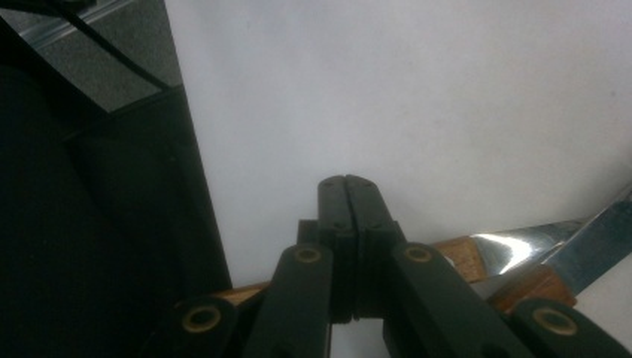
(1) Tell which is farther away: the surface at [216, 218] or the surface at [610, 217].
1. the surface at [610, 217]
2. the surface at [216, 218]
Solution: 2. the surface at [216, 218]
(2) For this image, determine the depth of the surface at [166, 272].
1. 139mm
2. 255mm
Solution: 1. 139mm
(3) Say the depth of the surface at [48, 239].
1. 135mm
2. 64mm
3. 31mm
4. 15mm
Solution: 1. 135mm
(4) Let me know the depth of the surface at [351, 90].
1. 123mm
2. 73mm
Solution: 1. 123mm
